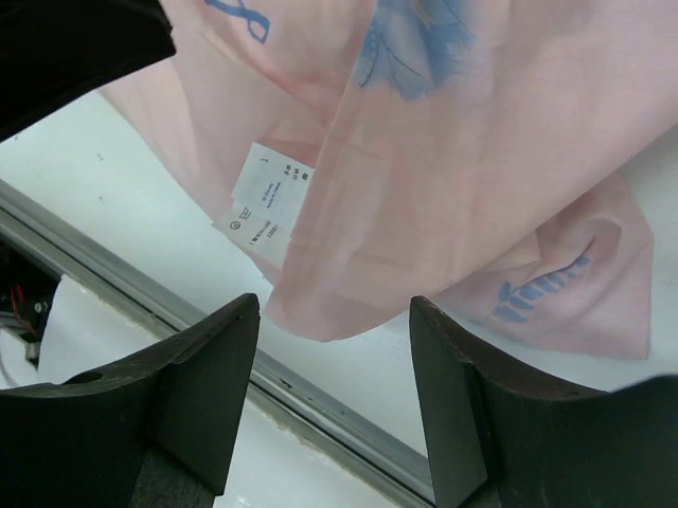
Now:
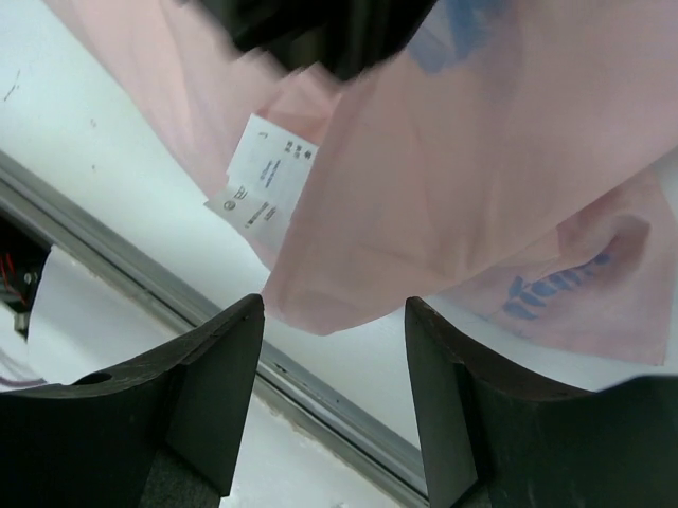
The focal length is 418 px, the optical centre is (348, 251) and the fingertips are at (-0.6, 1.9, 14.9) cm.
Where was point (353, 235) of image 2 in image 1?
[349, 248]
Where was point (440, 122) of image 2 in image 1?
[422, 142]
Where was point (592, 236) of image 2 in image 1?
[571, 239]
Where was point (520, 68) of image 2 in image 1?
[490, 92]
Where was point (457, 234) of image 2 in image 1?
[443, 242]
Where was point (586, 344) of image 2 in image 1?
[575, 344]
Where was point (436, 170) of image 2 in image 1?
[421, 185]
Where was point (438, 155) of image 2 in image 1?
[421, 171]
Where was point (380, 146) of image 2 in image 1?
[370, 166]
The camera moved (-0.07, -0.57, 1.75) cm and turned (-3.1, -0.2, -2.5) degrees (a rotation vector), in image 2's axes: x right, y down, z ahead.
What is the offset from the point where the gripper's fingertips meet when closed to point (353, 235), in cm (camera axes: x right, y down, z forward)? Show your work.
In image 1: (349, 248)
Lens distortion: small
Corrected for the turn = (349, 248) rotated by (3.1, 0.2, 2.5) degrees = (351, 225)
Parallax in y = 225 - 235 = -10 px
Pixels from centre = 225 - 251 = -26 px
Depth = (focal length · move down - pixels from centre · move ahead) / parallax = (418 · (-0.57) - (-26) · 1.75) / (-10) = (-238.26 - (-45.5)) / (-10) = -192.76 / (-10) = 19.3 cm
Right of the camera = (x - centre x) · depth / focal length = (353 - 348) · 19.3 / 418 = 0.2 cm
Down from the camera = (y - centre y) · depth / focal length = (235 - 251) · 19.3 / 418 = -0.7 cm
Offset = (right, down, depth) - fingertips = (0.2, -0.7, 19.3) - (-0.6, 1.9, 14.9) = (0.8, -2.6, 4.4) cm
If I closed now, would that point be between the fingertips? no
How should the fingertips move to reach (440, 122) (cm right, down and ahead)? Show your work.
In image 1: (422, 142)
Lens distortion: small
Corrected for the turn = (422, 142) rotated by (3.1, 0.2, 2.5) degrees = (430, 121)
Parallax in x = 430 - 440 = -10 px
Pixels from centre = 430 - 348 = 82 px
Depth = (focal length · move right - pixels from centre · move ahead) / parallax = (418 · (-0.07) - 82 · 1.75) / (-10) = (-29.26 - 143.5) / (-10) = -172.76 / (-10) = 17.3 cm
Right of the camera = (x - centre x) · depth / focal length = (440 - 348) · 17.3 / 418 = 3.8 cm
Down from the camera = (y - centre y) · depth / focal length = (122 - 251) · 17.3 / 418 = -5.3 cm
Offset = (right, down, depth) - fingertips = (3.8, -5.3, 17.3) - (-0.6, 1.9, 14.9) = (4.4, -7.2, 2.4) cm
If I closed now, would that point be between the fingertips? no
